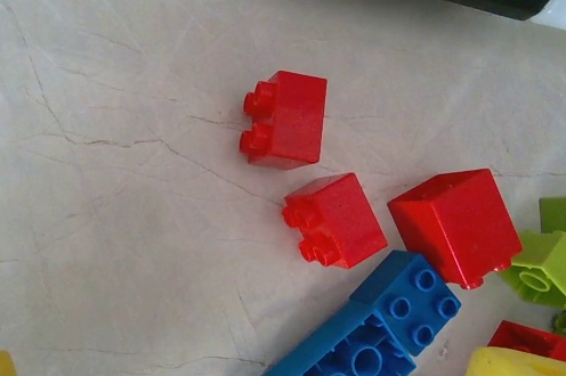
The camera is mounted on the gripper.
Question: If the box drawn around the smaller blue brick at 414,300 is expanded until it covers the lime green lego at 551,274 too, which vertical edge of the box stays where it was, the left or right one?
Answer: left

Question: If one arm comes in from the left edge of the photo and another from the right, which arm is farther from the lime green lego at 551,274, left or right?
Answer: left

